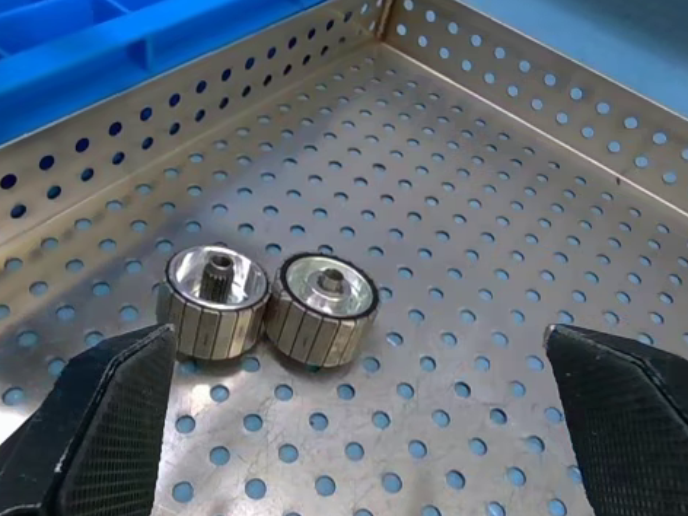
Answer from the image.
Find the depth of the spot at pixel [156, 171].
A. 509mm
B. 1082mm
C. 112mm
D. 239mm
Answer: D
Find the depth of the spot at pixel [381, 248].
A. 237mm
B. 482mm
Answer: A
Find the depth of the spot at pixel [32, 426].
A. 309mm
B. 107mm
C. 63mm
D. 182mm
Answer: C
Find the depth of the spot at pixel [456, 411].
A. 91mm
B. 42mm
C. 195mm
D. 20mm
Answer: C
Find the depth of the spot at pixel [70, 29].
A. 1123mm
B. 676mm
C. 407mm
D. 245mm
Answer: D
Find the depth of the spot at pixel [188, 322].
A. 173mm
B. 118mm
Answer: A
